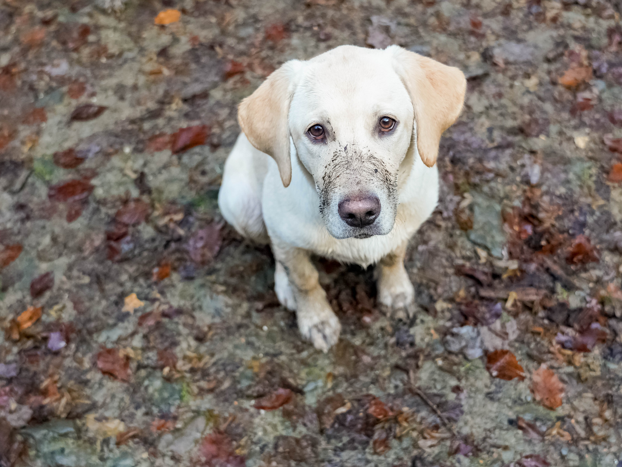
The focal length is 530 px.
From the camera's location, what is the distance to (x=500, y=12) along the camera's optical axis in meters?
4.25

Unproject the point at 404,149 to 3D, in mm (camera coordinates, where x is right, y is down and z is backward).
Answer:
(392, -352, -2211)

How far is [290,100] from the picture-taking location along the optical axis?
2225 mm

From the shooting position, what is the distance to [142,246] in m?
3.45

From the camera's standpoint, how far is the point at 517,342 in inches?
117

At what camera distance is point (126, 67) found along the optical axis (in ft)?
13.8

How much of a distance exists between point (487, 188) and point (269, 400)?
1.93 m

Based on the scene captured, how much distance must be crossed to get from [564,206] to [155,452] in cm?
284

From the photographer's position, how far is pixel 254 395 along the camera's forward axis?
2.93 meters

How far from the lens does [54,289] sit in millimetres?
3301

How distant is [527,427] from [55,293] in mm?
2846

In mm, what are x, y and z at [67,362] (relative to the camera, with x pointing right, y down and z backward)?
(-1416, 748, -3066)

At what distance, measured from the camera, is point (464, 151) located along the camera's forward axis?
3619 millimetres

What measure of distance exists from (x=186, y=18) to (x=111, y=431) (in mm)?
3289

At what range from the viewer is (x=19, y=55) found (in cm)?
434

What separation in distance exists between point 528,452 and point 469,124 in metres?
2.15

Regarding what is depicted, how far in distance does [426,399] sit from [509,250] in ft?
3.53

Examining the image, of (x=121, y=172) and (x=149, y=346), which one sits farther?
(x=121, y=172)

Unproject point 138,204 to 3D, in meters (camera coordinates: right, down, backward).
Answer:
(-1.17, -0.20, -3.59)

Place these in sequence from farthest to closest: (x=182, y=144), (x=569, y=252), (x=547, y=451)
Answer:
(x=182, y=144)
(x=569, y=252)
(x=547, y=451)

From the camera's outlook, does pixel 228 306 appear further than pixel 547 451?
Yes

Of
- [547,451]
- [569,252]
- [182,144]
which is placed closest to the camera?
[547,451]
